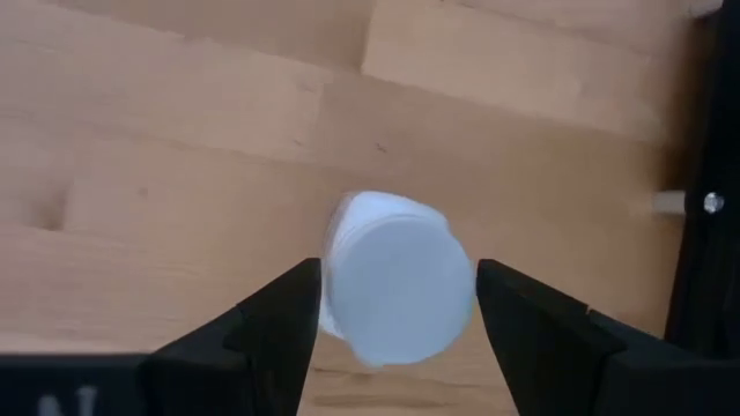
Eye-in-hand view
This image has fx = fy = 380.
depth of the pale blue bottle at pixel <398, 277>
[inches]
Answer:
3.8 in
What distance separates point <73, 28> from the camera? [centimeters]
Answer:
15.8 cm
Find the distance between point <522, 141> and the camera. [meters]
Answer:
0.189 m
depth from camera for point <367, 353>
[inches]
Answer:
3.8 in
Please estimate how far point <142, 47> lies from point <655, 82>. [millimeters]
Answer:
253 mm
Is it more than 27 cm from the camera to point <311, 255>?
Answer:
No
